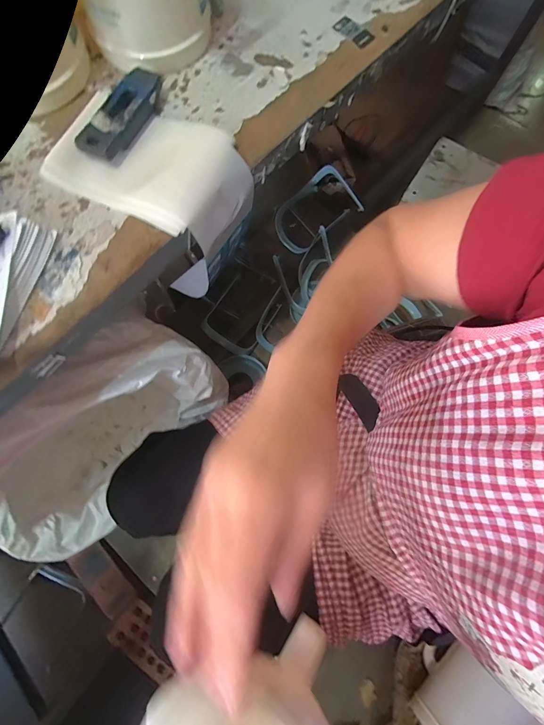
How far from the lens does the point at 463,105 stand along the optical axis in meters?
1.325

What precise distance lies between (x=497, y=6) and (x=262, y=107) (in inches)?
47.87

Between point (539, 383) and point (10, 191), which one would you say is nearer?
point (539, 383)

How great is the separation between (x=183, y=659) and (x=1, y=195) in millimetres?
485

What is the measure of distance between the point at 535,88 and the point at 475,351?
1.853 metres

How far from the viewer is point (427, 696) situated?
63.3cm

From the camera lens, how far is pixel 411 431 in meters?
0.257

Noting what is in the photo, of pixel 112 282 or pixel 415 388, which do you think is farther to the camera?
pixel 112 282

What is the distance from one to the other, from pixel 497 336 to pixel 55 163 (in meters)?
0.470

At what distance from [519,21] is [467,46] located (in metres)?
0.168

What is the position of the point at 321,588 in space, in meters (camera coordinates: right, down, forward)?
(0.061, 0.280, 0.406)

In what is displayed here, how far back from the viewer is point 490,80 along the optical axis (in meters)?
1.283

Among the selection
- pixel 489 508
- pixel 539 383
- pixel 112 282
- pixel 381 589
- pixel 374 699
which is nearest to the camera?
pixel 539 383

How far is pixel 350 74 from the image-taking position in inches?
17.86

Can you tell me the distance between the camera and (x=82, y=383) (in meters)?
0.464

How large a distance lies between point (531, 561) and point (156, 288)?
41.20 inches

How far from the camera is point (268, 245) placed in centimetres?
101.6

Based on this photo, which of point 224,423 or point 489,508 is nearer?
point 489,508

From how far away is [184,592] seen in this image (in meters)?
0.179

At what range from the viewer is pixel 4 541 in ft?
1.518

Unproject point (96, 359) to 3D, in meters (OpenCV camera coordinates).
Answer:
(-0.262, -0.004, 0.488)

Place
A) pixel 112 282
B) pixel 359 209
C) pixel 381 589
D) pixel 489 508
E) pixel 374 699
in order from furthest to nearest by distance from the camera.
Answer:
pixel 359 209 → pixel 374 699 → pixel 381 589 → pixel 112 282 → pixel 489 508

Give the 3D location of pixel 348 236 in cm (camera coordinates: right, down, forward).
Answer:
(24.3, -40.1, 104.7)
